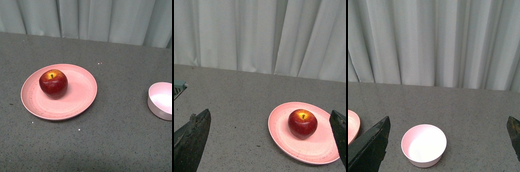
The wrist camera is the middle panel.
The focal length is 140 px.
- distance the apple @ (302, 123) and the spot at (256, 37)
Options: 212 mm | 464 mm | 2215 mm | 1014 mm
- 464 mm
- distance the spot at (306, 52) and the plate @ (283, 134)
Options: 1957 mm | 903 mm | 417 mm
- 417 mm
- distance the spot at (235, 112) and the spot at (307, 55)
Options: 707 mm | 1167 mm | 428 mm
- 428 mm
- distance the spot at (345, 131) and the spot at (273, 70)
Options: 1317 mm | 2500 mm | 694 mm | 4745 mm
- 694 mm
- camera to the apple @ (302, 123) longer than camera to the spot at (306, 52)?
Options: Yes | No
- No
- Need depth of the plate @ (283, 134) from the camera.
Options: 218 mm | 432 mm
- 432 mm
